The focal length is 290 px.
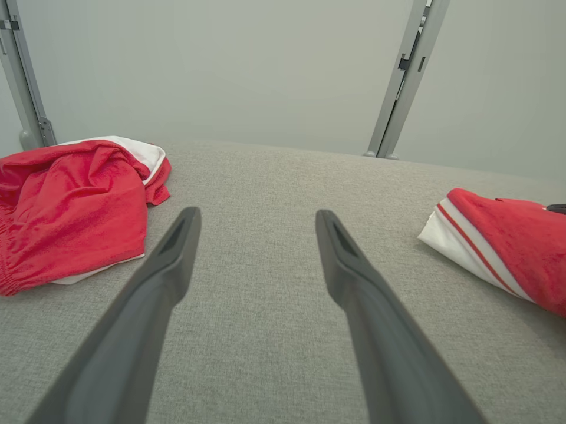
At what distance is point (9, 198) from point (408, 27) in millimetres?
834

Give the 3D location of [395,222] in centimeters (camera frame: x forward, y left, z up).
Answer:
(32.9, -12.1, -1.2)

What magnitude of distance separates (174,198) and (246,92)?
1.775 ft

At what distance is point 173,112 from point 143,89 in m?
0.098

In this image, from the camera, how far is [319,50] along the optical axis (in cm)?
70.7

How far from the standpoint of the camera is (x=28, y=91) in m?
0.705

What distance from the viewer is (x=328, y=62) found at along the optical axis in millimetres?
722

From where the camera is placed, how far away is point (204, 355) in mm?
186

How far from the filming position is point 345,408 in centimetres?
18.1

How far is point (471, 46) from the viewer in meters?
0.712

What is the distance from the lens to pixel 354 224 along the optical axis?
316 millimetres

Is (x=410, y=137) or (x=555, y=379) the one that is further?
(x=410, y=137)

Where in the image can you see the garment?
(532, 254)

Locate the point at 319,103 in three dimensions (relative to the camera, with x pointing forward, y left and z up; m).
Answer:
(0.781, -0.096, 0.291)

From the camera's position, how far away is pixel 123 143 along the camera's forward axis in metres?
0.290

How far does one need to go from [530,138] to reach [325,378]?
981 millimetres

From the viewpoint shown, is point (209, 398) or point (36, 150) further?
point (36, 150)

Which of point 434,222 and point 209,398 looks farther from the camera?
point 434,222
